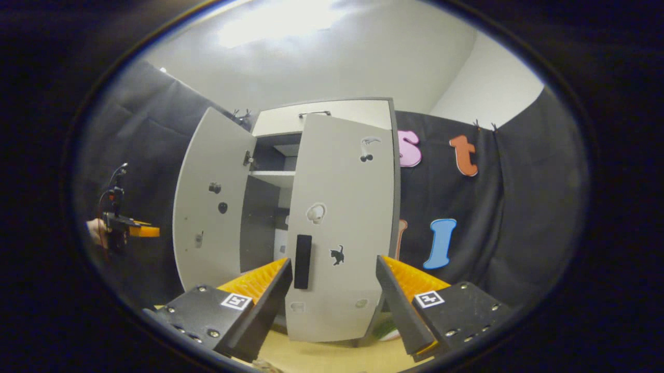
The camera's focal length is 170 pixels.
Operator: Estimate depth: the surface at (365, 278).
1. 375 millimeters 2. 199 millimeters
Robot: 1
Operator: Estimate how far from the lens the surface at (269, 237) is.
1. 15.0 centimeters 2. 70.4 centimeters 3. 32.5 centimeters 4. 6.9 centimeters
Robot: 2
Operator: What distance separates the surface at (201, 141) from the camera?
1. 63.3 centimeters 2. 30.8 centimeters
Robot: 2
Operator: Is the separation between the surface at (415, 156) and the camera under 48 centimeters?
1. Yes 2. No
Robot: 2
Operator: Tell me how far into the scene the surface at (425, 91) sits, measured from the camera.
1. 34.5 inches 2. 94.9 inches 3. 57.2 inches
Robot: 3
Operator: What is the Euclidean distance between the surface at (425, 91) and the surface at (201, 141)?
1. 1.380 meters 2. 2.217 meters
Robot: 2
